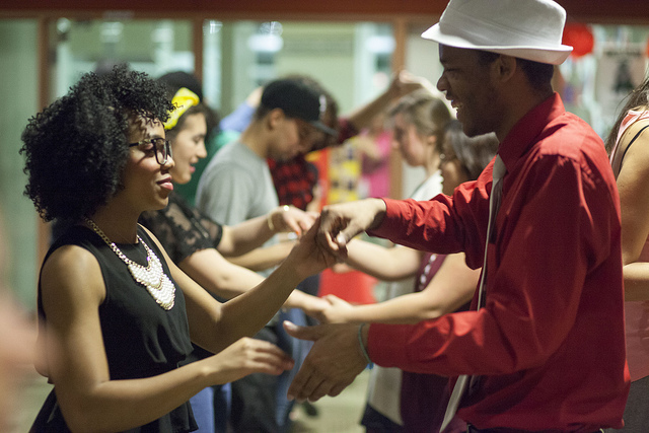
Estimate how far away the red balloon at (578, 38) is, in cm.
557.4
